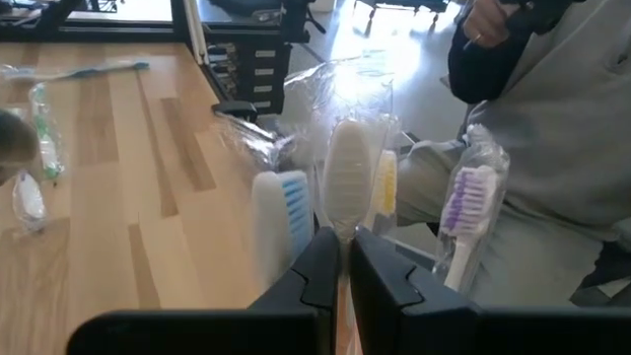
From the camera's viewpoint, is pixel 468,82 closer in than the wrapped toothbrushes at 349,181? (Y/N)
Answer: N
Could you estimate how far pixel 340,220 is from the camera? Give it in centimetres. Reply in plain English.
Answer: From the lens, pixel 340,220 is about 10.5 centimetres away.
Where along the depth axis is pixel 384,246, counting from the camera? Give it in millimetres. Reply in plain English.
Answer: Pixel 384,246 lies at roughly 88 millimetres from the camera.
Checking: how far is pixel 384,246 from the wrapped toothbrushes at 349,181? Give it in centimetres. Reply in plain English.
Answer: The distance of pixel 384,246 from the wrapped toothbrushes at 349,181 is about 2.7 centimetres.
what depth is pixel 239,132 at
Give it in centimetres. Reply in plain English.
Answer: Pixel 239,132 sits 43.8 centimetres from the camera.
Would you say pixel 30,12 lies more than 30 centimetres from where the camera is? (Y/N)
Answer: Y
